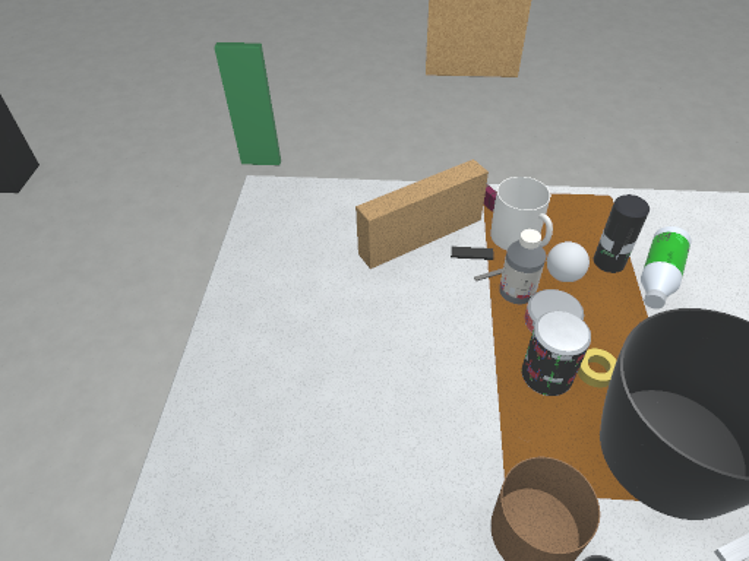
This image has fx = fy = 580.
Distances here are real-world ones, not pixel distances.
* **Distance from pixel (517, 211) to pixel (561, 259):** 11 centimeters
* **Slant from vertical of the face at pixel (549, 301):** 90°
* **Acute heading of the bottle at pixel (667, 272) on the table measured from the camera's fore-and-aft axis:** 29°
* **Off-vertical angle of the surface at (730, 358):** 6°
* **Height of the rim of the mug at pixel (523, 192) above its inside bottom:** 10 centimeters
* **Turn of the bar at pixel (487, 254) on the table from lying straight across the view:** 5°
